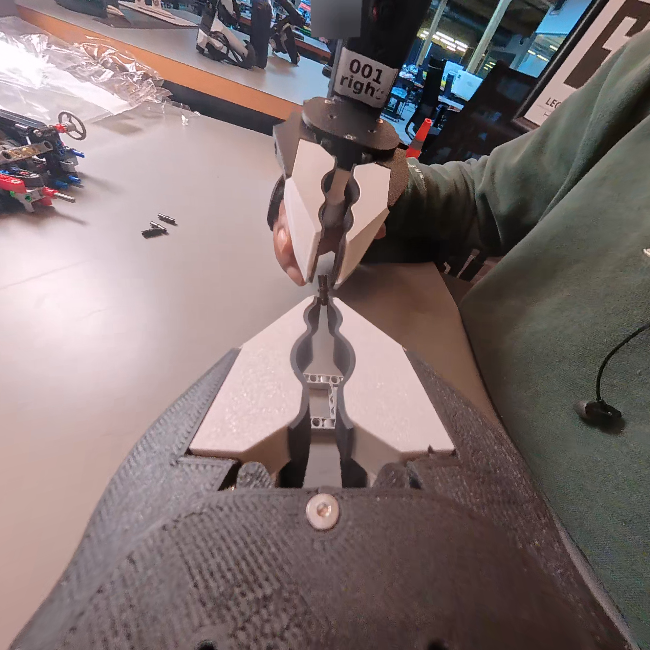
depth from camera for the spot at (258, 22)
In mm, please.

634 mm

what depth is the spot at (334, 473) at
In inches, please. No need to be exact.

6 in

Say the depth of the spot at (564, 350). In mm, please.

207 mm

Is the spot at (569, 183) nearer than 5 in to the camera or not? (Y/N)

N

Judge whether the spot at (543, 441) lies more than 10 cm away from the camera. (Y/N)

Y

